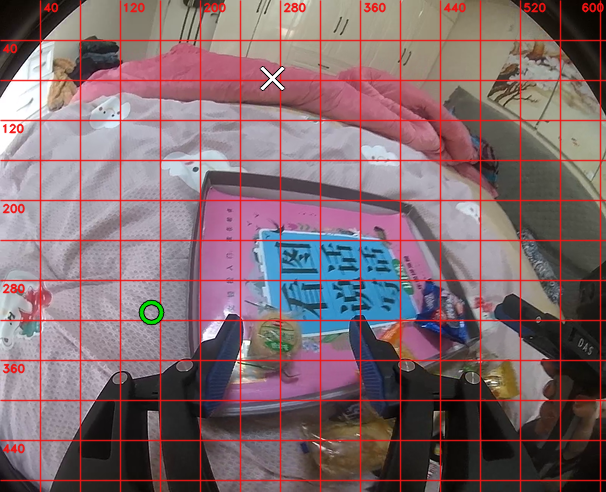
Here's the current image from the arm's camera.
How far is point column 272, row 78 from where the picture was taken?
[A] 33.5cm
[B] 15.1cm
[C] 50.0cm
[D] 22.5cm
C
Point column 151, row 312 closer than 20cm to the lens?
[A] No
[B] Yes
B
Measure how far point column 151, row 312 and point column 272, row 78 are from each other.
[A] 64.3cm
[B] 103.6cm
A
